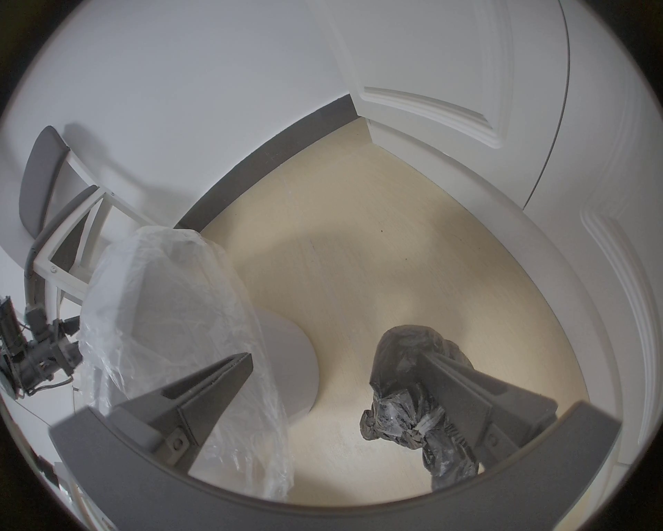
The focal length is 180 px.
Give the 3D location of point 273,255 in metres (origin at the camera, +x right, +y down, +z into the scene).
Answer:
(-0.126, -0.023, 0.377)

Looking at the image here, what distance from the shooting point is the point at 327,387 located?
0.731 feet

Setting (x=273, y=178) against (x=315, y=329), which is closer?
(x=315, y=329)

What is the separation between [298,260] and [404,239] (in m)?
0.195

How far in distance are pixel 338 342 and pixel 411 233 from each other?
0.203m

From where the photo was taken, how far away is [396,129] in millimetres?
263

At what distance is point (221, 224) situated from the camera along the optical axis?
1.831 feet

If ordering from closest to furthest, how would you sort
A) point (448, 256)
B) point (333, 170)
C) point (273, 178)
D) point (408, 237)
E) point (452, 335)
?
1. point (452, 335)
2. point (448, 256)
3. point (408, 237)
4. point (333, 170)
5. point (273, 178)

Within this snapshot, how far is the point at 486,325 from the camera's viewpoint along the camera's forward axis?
176 millimetres

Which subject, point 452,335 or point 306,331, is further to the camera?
point 306,331

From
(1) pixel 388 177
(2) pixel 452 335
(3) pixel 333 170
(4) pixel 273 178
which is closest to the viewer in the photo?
(2) pixel 452 335

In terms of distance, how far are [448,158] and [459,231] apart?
11.3 cm

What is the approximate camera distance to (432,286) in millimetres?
226

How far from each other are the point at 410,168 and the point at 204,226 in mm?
731

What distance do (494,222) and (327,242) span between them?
277 millimetres

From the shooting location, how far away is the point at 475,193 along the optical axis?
0.201m

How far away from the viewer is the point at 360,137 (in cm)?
45.2

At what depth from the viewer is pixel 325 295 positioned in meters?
0.288

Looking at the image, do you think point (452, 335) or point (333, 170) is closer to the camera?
point (452, 335)

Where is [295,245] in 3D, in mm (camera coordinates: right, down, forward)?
(-74, -43, 362)

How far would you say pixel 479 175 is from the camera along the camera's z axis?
17.1cm

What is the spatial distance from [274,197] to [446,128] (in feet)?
1.452

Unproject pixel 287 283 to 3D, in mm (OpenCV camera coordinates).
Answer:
(-82, 32, 329)
